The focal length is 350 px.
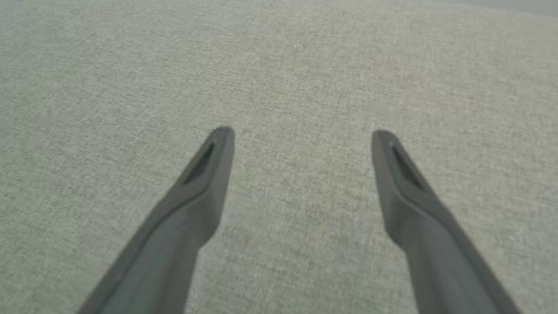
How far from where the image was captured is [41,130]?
0.644ft

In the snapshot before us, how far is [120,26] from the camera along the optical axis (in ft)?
0.848

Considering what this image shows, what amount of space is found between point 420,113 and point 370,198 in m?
0.060

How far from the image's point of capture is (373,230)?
144 mm

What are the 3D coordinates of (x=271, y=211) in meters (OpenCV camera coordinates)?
(-0.003, 0.023, 0.153)

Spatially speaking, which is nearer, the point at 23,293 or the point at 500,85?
the point at 23,293

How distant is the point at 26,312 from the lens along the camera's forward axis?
141 millimetres

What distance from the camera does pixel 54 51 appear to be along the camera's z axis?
24.3 cm

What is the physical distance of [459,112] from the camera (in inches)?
7.01

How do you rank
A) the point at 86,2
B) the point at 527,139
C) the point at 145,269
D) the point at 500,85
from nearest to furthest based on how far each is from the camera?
the point at 145,269 → the point at 527,139 → the point at 500,85 → the point at 86,2

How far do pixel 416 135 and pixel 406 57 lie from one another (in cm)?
6.8

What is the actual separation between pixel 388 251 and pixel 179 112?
128 millimetres

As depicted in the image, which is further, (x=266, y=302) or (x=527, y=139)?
(x=527, y=139)

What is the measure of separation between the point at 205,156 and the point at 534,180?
0.479 ft

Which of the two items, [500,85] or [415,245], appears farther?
[500,85]

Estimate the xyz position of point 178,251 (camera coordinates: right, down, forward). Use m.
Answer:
(-0.020, 0.018, 0.072)

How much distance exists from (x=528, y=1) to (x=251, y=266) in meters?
0.565

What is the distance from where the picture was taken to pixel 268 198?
0.157 meters

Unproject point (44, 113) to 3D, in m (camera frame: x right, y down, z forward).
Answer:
(-0.132, -0.025, 0.204)

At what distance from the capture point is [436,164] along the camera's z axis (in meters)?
0.159

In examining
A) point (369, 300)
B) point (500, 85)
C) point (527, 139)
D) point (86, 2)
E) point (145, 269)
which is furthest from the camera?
point (86, 2)

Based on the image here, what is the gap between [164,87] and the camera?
0.683ft
